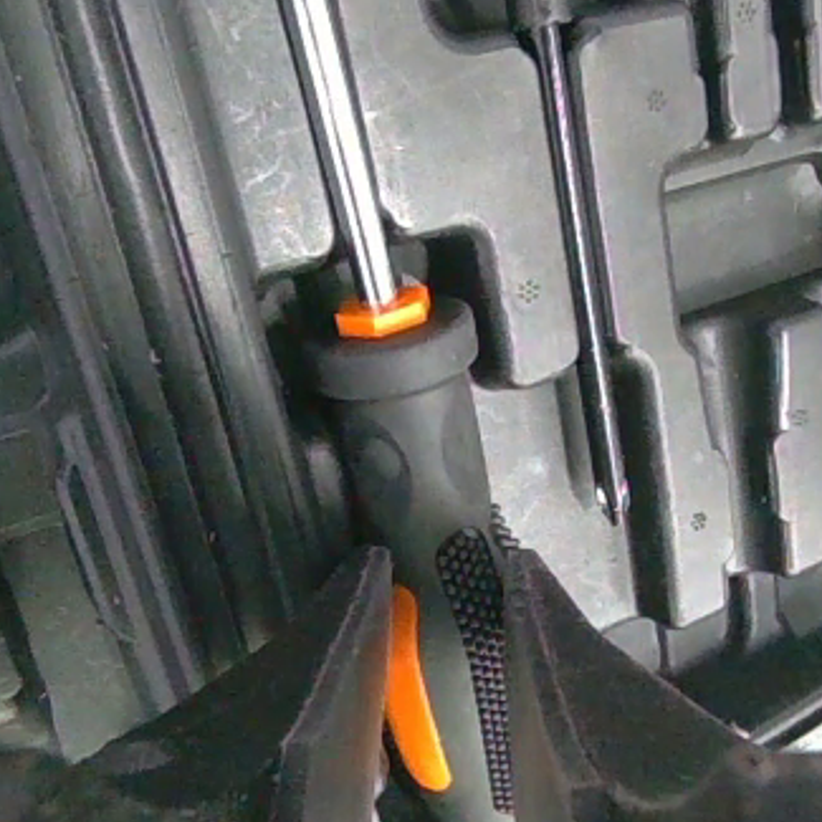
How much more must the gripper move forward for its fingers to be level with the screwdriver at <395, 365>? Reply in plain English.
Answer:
Estimated 13 mm.
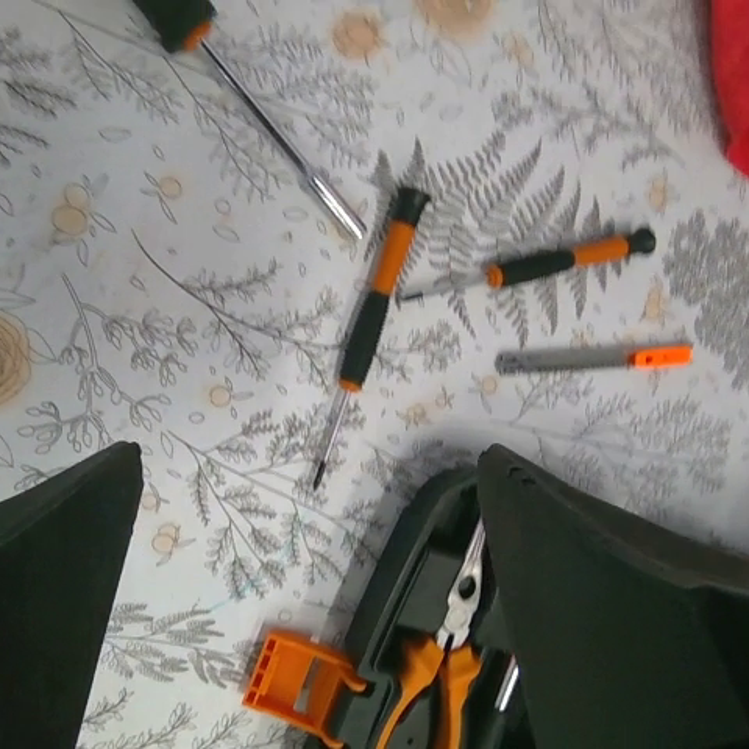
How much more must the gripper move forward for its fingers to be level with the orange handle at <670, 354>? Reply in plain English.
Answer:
Estimated 140 mm.
